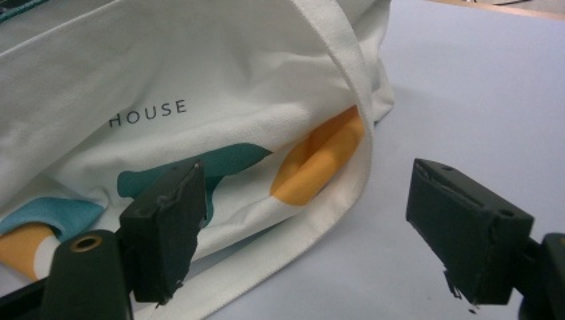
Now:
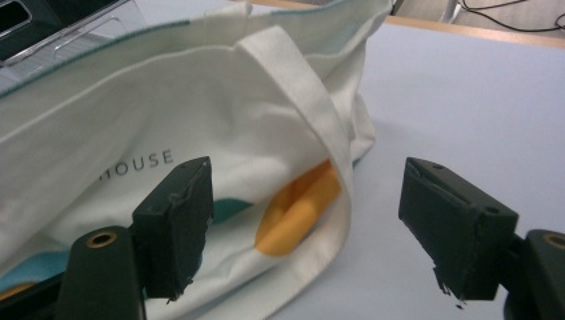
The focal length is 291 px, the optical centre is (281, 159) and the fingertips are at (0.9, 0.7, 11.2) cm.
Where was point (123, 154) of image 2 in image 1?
[134, 102]
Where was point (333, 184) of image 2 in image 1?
[354, 137]
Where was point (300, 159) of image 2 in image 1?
[322, 107]
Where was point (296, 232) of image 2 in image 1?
[315, 182]
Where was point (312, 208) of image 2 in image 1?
[332, 158]
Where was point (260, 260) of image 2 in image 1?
[278, 208]
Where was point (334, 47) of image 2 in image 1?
out of view
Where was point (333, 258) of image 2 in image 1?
[350, 207]
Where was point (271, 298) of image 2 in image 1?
[287, 247]
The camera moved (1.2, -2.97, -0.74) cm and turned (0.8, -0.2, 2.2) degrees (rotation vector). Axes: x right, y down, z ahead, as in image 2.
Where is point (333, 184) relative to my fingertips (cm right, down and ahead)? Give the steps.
Same point in image 1: (354, 137)
Lens distortion: small
Without the rotation = (354, 137) rotated by (-0.8, 0.2, -2.2) degrees = (354, 138)
Disparity in y = 138 - 184 = -46 px
Pixels from centre = 138 - 159 = -21 px
Depth = (focal length · move down - pixels from centre · move ahead) / disparity = (291 · (-2.97) - (-21) · (-0.74)) / (-46) = (-864.27 - 15.54) / (-46) = -879.81 / (-46) = 19.1 cm
Right of the camera = (x - centre x) · depth / focal length = (333 - 281) · 19.1 / 291 = 3.4 cm
Down from the camera = (y - centre y) · depth / focal length = (184 - 159) · 19.1 / 291 = 1.6 cm
From the fingertips = (right, down, depth) - fingertips = (3.4, 1.6, 19.1) - (0.9, 0.7, 11.2) = (2.5, 0.9, 7.9) cm
Between the fingers? no
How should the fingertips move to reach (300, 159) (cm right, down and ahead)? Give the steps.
Same point in image 1: (322, 107)
Lens distortion: small
Without the rotation = (322, 107) rotated by (-0.8, 0.2, -2.2) degrees = (321, 110)
Disparity in y = 110 - 159 = -49 px
Pixels from centre = 110 - 159 = -49 px
Depth = (focal length · move down - pixels from centre · move ahead) / disparity = (291 · (-2.97) - (-49) · (-0.74)) / (-49) = (-864.27 - 36.26) / (-49) = -900.53 / (-49) = 18.4 cm
Right of the camera = (x - centre x) · depth / focal length = (300 - 281) · 18.4 / 291 = 1.2 cm
Down from the camera = (y - centre y) · depth / focal length = (159 - 159) · 18.4 / 291 = 0.0 cm
From the fingertips = (right, down, depth) - fingertips = (1.2, 0.0, 18.4) - (0.9, 0.7, 11.2) = (0.3, -0.7, 7.2) cm
Between the fingers? no
